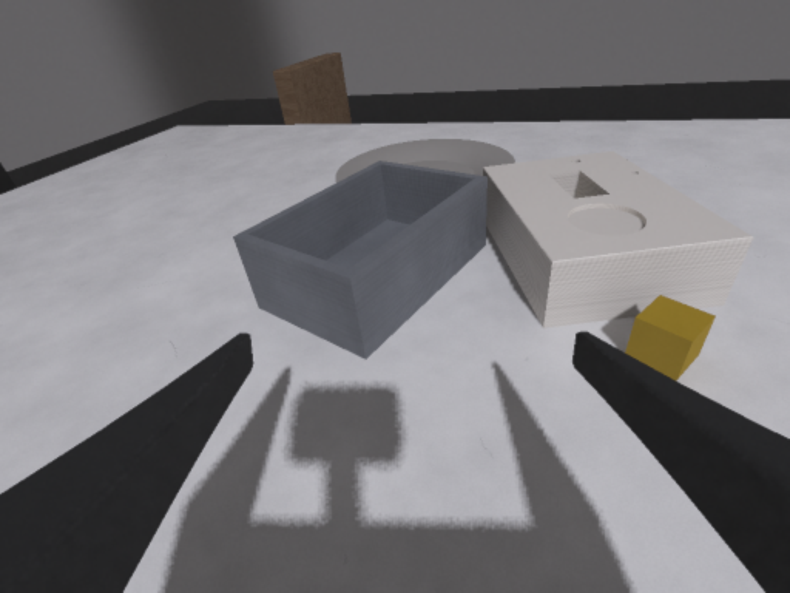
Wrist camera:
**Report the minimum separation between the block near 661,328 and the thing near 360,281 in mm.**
113 millimetres

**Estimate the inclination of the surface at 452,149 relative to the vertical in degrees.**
73 deg

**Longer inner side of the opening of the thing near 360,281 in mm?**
127 millimetres

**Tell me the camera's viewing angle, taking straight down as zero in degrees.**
54 deg

